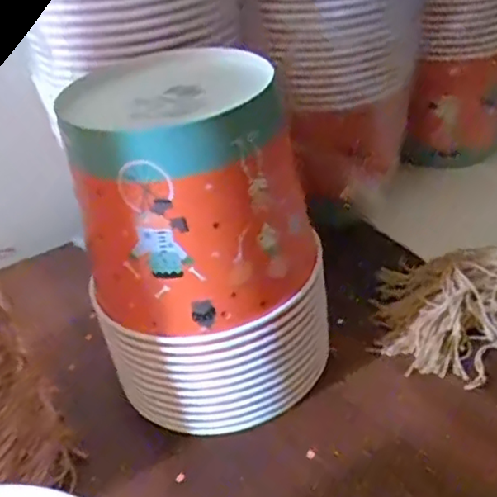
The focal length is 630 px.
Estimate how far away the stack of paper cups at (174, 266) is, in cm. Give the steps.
Edges: (147, 55), (245, 428)
Actual size ≈ 25.4 cm
Apparent size = √((245 − 147)² + (428 − 55)²) = 386 px
Distance from the camera = focal length × actual size ÷ apparent size = 630 × 25.4 ÷ 386 = 41.5 cm
